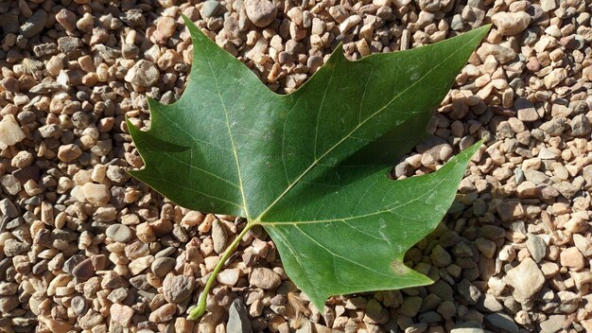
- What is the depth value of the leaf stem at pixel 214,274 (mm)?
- 439 mm.
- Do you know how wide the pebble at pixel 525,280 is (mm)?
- 18 mm.
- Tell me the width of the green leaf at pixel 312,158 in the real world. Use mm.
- 157 mm.
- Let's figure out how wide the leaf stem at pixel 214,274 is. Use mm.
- 3 mm.
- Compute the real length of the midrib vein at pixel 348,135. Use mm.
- 138 mm.
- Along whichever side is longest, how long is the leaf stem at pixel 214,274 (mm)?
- 55 mm.
